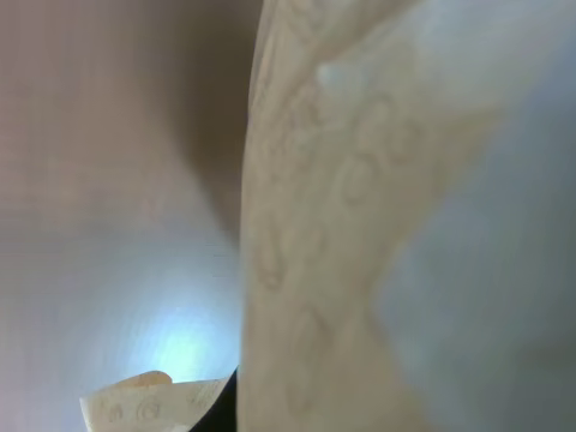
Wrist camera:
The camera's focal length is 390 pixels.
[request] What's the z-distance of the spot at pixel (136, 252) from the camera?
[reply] 25.3 centimeters
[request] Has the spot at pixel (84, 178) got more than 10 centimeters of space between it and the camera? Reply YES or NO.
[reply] YES
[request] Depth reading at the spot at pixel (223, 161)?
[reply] 26.0 centimeters
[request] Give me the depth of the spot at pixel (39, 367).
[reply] 24.6 centimeters
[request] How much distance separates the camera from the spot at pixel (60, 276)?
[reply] 24.6 centimeters
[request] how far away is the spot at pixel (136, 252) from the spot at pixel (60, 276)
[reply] 4.8 centimeters
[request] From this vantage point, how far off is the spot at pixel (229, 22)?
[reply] 25.7 centimeters
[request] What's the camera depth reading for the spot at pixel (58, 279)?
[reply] 24.6 centimeters
